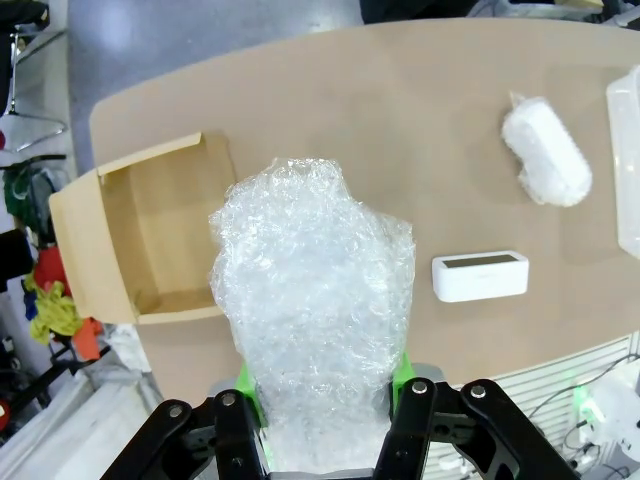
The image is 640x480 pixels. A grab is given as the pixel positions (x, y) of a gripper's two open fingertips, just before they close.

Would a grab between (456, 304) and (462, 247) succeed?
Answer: Yes

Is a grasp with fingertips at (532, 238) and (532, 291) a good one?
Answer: No

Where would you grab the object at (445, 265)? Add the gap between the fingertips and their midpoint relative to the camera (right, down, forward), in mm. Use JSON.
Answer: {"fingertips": [[478, 247], [480, 302]], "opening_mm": 83, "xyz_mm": [225, 43, 489]}

